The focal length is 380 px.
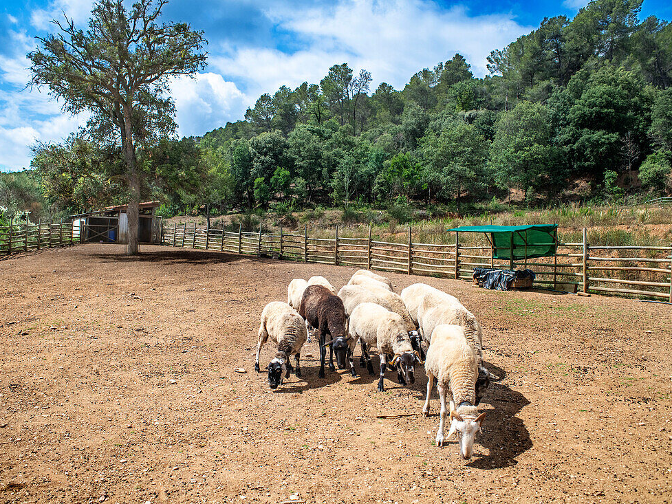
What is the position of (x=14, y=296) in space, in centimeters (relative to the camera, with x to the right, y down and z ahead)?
(-906, 126, 1026)

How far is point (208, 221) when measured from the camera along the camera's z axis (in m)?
39.5

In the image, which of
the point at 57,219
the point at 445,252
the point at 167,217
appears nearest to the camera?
the point at 445,252

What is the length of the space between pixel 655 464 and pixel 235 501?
3.83 m

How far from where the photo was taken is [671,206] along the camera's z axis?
912 inches

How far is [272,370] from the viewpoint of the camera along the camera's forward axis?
17.8ft

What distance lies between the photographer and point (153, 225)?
109 ft

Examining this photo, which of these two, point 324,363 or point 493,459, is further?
point 324,363

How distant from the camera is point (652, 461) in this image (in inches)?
145

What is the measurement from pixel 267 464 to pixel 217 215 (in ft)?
168

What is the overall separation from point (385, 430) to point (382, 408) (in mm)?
546

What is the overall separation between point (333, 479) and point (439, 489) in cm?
94

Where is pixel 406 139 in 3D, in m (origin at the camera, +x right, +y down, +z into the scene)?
(10.69, -17.33, 58.63)

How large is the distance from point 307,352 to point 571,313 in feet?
21.2

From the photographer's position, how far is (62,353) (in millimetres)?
6443

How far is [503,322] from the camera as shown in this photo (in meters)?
8.71

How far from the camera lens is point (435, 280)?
14.9 m

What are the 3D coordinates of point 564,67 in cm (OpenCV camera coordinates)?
(3524, -2864, 6011)

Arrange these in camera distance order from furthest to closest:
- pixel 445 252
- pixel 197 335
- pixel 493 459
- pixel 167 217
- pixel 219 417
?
pixel 167 217
pixel 445 252
pixel 197 335
pixel 219 417
pixel 493 459

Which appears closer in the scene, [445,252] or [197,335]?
[197,335]

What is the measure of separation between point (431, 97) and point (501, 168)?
37725mm

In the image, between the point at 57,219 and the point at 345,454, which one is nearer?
the point at 345,454

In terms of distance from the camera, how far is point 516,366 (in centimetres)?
616
